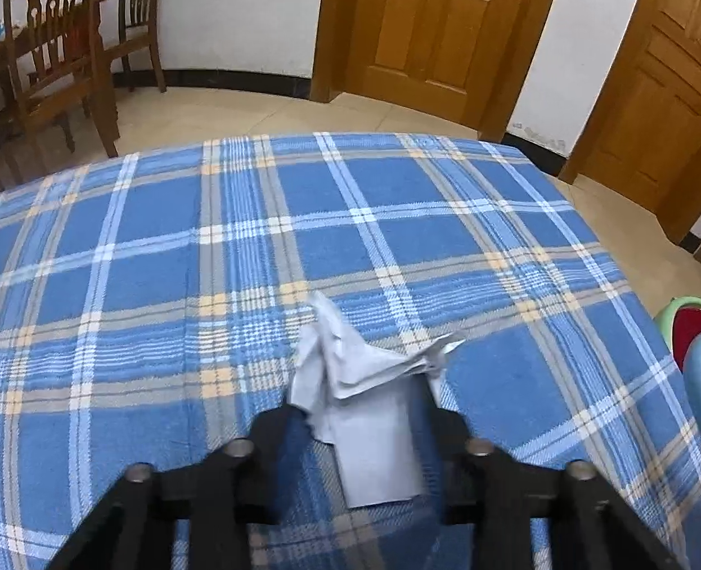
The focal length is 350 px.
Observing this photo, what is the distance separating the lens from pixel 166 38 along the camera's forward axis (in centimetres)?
142.9

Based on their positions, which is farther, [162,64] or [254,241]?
[162,64]

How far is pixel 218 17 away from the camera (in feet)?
4.31

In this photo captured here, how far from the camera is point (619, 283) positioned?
19.2cm

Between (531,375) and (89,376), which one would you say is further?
(531,375)

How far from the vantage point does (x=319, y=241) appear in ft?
0.59

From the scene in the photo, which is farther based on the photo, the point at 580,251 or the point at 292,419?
the point at 580,251

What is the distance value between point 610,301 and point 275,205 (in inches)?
8.66

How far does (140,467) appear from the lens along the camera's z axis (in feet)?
0.21

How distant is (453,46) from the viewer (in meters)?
1.35

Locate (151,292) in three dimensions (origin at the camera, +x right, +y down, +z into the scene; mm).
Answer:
(-95, 3, 147)

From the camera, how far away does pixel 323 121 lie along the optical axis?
1.46 meters

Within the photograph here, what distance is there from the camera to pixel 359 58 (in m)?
1.55

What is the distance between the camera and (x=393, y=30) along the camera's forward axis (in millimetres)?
1383

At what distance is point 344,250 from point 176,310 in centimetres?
8.8

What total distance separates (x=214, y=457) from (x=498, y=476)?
0.07 metres

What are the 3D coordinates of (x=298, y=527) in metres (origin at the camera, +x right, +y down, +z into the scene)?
(-0.018, 0.081, 0.095)

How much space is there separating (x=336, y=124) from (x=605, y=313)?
150.2cm

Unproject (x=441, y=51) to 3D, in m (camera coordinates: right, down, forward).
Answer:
(0.441, -1.168, 1.395)

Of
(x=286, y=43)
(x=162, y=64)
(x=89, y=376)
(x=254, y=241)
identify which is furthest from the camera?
(x=162, y=64)

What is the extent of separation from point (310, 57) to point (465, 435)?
70.87 inches

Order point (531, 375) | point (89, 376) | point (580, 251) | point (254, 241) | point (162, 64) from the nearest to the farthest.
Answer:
point (89, 376)
point (531, 375)
point (254, 241)
point (580, 251)
point (162, 64)

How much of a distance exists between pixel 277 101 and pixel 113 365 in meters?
1.78
